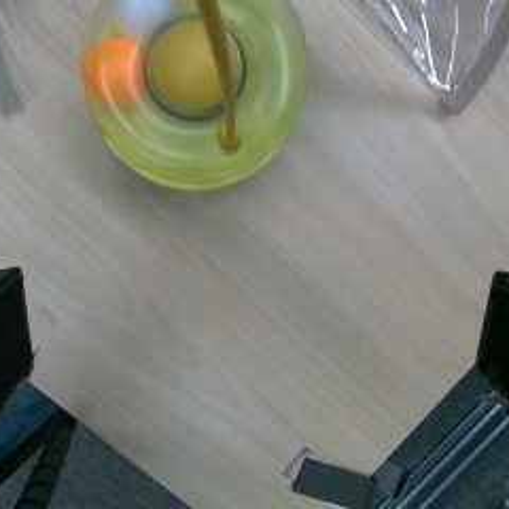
- Please work out how wide the orange ball at [113, 64] is. Report lengths in cm. A rough figure will do. Leave out the unit.
= 2
- The orange ball at [113, 64] is how far from the camera? Report lengths in cm. A rough figure will do. Leave out the unit.
= 17
